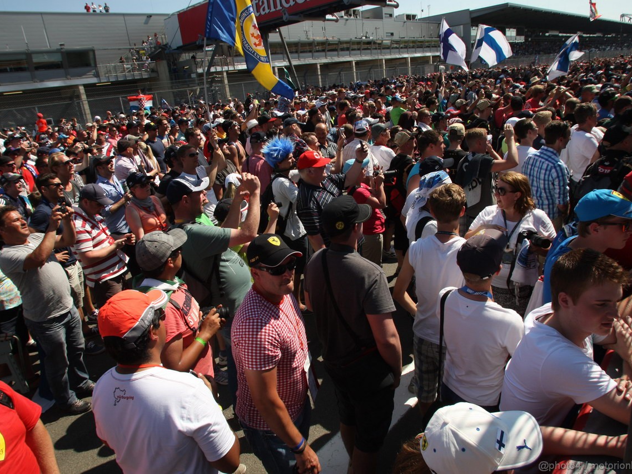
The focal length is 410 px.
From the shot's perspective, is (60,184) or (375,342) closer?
(375,342)

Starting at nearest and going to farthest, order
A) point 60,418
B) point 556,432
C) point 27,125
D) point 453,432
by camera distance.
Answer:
point 453,432, point 556,432, point 60,418, point 27,125

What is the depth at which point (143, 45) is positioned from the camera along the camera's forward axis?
41.3 meters

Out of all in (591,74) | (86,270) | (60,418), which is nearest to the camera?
(60,418)

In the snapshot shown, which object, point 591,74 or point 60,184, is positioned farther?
point 591,74

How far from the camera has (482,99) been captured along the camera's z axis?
28.5 ft

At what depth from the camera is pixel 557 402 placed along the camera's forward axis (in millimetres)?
1710

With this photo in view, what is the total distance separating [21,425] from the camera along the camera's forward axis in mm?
1977

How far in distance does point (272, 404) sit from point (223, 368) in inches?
92.2

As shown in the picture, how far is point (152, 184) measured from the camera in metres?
6.11

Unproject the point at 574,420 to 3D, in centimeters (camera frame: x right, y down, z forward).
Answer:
(108, 77, 172)

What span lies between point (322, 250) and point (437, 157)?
258cm

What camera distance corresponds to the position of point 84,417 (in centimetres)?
367

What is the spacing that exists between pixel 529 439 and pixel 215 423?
4.05ft

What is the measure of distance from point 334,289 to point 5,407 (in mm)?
1676

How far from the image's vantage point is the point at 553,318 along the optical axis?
5.99ft

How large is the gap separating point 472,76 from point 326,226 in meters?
26.0

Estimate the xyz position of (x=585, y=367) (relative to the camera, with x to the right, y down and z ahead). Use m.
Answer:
(1.06, 0.51, 1.61)

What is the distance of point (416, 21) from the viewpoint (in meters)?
61.7

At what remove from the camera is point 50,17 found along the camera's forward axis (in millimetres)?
37058

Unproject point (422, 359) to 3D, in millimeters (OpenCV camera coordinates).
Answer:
(732, 839, 2819)

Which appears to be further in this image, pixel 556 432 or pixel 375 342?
pixel 375 342

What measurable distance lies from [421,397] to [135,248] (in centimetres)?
211
